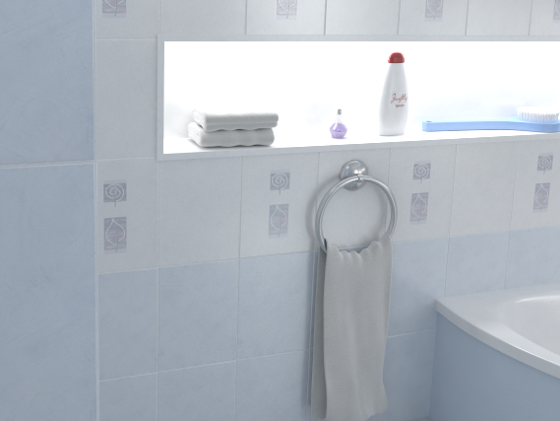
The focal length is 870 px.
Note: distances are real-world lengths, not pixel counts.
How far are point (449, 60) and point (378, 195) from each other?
1.90 ft

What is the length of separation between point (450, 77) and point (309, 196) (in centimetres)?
73

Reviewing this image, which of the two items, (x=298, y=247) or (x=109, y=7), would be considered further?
(x=298, y=247)

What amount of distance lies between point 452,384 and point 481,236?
510mm

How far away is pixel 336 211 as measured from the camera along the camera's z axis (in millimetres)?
2765

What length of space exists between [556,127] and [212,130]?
1266mm

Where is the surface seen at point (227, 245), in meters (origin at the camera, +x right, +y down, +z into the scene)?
(-0.16, 0.11, 2.65)

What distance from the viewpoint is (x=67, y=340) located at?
3.26 feet

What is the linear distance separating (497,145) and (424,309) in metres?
0.61

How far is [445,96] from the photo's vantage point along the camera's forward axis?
304 cm

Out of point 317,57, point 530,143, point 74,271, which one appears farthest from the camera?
point 530,143

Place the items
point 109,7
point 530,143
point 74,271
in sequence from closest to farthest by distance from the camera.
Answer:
point 74,271
point 109,7
point 530,143

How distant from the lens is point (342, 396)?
2853mm

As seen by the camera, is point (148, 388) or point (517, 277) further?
point (517, 277)

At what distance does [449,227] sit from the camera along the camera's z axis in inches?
117

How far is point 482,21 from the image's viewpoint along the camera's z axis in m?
2.79

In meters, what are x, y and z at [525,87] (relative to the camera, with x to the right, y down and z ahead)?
(0.90, -0.45, 3.17)

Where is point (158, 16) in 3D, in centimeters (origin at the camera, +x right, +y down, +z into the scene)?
(-33, -53, 237)

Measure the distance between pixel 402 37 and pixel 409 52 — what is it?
26 centimetres

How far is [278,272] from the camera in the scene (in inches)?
108

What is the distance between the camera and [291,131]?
2842 millimetres

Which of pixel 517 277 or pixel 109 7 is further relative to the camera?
pixel 517 277

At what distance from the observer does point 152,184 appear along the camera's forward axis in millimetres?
2499
